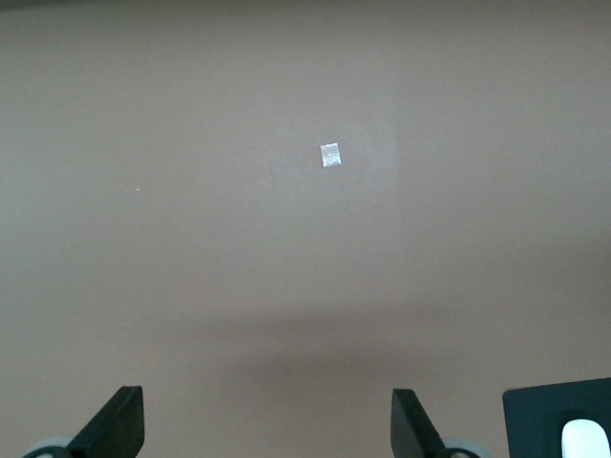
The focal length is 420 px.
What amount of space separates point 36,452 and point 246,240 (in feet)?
1.615

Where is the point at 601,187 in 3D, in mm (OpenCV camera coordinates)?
(398, -56, 572)

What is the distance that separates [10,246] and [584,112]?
83.0 centimetres

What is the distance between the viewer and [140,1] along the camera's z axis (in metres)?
0.588

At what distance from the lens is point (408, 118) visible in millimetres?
580

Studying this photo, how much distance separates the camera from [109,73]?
594mm

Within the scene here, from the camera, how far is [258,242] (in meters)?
0.592

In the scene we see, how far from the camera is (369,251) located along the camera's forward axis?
58.6cm

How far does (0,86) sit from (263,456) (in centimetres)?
65.8

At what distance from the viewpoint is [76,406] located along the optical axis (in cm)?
60.5

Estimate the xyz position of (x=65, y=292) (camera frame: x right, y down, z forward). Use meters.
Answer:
(-0.353, 0.093, 0.604)

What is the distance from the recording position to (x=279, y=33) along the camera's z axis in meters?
0.582

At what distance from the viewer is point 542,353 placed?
0.579 metres

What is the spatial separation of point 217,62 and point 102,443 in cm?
55.9

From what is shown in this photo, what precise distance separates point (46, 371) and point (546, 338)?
0.721 m

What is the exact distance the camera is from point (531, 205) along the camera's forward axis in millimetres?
576

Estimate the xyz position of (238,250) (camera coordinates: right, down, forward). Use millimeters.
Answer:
(-95, 30, 593)

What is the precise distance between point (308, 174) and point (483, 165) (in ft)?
0.780
